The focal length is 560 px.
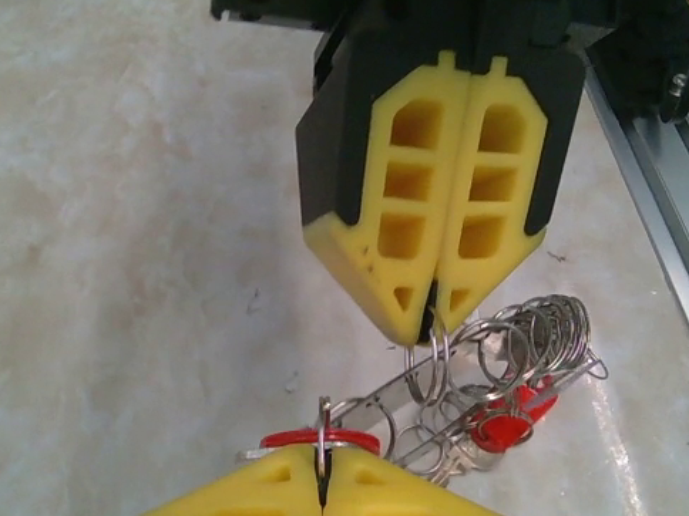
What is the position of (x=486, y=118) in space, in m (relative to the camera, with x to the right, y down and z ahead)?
(0.030, -0.030, 0.123)

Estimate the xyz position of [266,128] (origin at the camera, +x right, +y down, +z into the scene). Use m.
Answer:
(-0.052, -0.087, 0.377)

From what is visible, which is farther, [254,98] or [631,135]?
[254,98]

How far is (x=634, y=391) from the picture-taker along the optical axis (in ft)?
0.859

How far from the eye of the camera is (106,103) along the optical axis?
40.9 centimetres

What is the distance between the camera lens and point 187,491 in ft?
0.846

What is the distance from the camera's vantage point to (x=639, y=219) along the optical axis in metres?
0.310

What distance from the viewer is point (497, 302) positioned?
293mm

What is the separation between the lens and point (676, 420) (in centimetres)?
25.3

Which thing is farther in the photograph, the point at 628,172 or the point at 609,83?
the point at 609,83

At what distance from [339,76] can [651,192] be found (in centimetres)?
26.8

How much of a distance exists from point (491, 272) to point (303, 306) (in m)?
0.185

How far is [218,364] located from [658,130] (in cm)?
29.1

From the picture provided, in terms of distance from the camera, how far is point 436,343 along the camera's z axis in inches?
5.11

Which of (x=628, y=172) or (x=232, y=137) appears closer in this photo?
(x=628, y=172)

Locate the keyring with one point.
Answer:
(500, 357)

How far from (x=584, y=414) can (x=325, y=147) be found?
7.98 inches

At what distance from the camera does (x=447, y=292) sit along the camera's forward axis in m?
0.128
